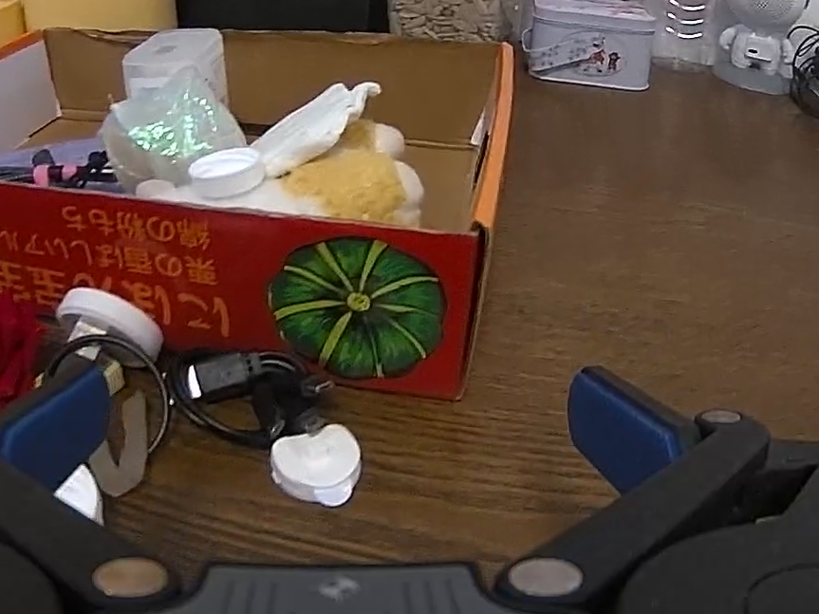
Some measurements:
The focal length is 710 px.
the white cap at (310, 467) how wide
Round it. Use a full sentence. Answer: The width of the white cap at (310, 467) is 0.03 m.
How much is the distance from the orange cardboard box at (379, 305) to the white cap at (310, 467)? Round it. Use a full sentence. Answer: The vector from the orange cardboard box at (379, 305) to the white cap at (310, 467) has a length of 0.06 m.
